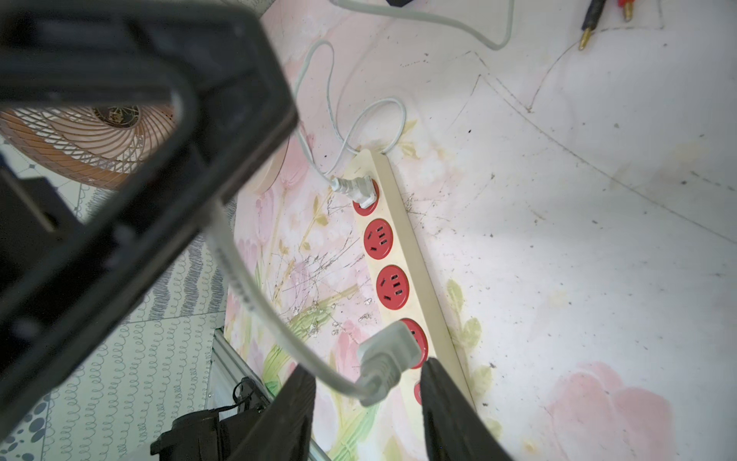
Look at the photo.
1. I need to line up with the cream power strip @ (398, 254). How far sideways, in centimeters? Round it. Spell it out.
Right three centimetres.
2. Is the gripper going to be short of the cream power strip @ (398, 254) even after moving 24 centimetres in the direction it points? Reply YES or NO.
NO.
